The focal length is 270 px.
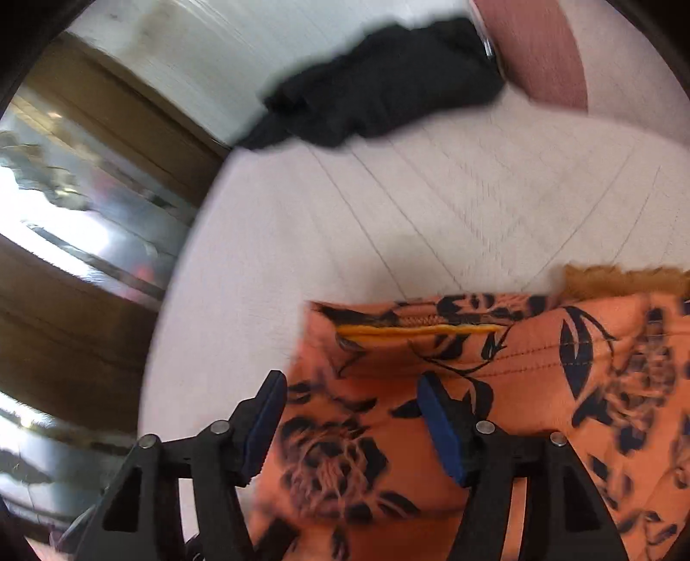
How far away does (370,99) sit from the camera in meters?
0.212

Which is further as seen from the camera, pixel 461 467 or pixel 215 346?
pixel 215 346

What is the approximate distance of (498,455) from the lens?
2.41 inches

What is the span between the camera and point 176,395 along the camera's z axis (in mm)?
270

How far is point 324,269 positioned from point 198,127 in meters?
0.879

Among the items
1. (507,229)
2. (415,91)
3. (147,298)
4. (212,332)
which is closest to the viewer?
(507,229)

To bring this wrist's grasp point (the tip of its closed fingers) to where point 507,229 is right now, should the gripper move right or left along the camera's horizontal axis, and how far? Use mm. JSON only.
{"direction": "right", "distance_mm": 104}

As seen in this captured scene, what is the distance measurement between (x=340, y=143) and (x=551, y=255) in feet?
0.825

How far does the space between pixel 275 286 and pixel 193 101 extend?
895 millimetres

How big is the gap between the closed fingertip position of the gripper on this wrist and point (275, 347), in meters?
0.103

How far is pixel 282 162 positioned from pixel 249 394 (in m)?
0.291

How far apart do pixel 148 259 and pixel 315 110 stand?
684mm

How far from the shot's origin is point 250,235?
0.292 m

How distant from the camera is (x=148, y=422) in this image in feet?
0.982

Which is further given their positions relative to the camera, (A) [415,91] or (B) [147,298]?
(B) [147,298]

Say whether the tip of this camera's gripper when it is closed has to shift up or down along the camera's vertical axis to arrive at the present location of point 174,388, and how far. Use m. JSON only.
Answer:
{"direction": "down", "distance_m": 0.072}

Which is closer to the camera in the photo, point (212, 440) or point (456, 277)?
point (212, 440)

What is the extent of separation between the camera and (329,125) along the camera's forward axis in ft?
0.854

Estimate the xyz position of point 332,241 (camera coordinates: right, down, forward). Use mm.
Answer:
(-14, -53, 220)

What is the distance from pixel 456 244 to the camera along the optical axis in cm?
16.4

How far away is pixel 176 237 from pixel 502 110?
2.889 feet

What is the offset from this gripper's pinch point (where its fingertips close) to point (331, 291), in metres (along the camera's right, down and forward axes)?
(-0.015, -0.046, 0.073)

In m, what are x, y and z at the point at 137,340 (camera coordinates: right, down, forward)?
(-0.641, 0.109, 0.612)

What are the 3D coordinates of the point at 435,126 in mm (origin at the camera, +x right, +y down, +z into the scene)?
(86, -177, 211)

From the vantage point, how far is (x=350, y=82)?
8.17 inches

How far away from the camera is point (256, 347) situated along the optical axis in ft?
0.730

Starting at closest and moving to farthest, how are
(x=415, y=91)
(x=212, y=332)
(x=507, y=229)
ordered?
1. (x=507, y=229)
2. (x=415, y=91)
3. (x=212, y=332)
